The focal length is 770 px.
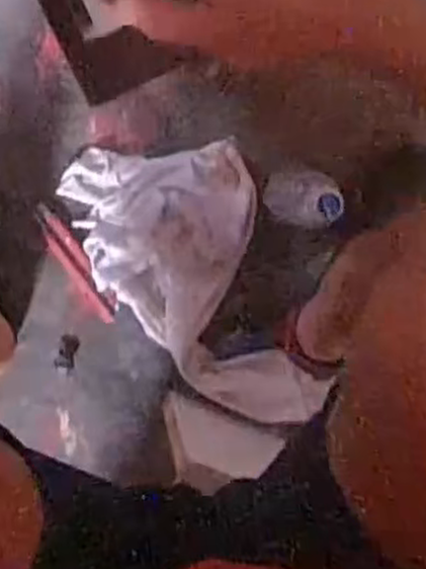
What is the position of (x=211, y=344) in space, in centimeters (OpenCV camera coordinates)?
(-0.2, 6.9, 89.3)

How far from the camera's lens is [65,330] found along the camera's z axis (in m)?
0.883

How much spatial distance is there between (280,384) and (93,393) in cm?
21.8

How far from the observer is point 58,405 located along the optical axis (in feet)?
2.953

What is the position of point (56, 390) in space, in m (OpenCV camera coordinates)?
(-0.184, 0.124, 0.896)

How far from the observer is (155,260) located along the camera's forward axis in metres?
0.867

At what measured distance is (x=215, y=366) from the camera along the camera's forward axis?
89.5 centimetres

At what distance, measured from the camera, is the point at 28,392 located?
895 mm

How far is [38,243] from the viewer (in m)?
0.866

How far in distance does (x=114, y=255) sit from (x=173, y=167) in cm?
11.9

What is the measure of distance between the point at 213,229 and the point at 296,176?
0.365 feet

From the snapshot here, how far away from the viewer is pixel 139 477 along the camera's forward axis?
36.19 inches

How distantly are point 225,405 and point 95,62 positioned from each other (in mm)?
472

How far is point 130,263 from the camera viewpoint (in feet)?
2.834

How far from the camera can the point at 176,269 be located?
870 millimetres

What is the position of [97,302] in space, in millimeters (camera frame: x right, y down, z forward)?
(-133, 21, 879)

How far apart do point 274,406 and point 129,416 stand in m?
0.171

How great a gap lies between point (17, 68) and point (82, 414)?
0.406m
